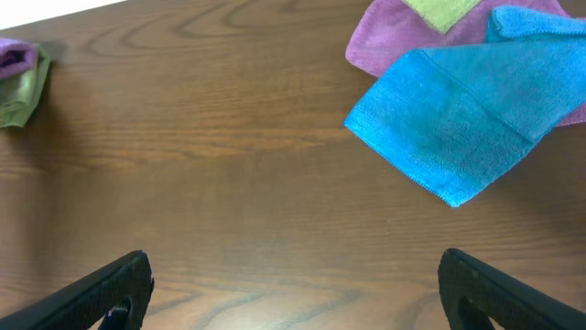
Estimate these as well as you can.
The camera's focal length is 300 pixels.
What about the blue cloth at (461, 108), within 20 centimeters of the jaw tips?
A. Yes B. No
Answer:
B
